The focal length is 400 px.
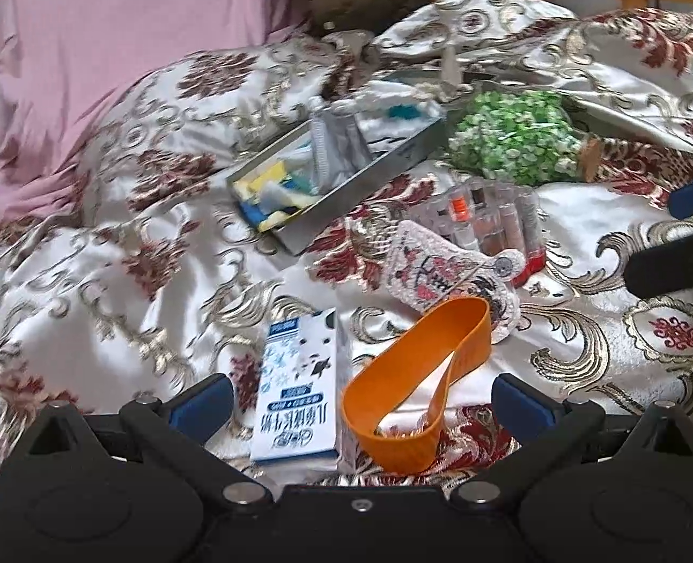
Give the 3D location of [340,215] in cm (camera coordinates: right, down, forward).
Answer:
(-0.7, -7.0, 42.4)

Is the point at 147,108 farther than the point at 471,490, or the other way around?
the point at 147,108

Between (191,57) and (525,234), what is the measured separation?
0.819m

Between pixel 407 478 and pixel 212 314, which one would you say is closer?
pixel 407 478

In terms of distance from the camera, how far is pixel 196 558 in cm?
4.3

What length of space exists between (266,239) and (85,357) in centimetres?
24.0

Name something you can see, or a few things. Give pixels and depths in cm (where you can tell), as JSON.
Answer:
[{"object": "pink cloth", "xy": [133, 19], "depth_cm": 81.7}, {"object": "orange soft band", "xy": [412, 382]}, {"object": "blue-and-white carton", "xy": [298, 382], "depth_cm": 24.0}, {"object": "metal tray", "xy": [352, 190], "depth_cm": 41.8}]

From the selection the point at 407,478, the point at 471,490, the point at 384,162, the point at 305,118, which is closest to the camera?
the point at 471,490

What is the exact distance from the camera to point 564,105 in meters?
0.367

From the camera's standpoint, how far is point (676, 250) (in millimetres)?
106

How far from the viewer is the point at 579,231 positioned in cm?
29.4

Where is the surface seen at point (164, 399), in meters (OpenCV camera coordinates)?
(-0.139, 0.089, 0.275)

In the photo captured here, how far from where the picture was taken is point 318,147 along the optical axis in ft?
1.289

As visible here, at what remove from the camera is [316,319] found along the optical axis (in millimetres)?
279

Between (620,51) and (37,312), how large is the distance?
2.348ft

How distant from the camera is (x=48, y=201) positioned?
689 millimetres

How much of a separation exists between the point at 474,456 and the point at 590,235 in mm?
210

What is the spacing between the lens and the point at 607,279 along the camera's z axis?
9.89 inches
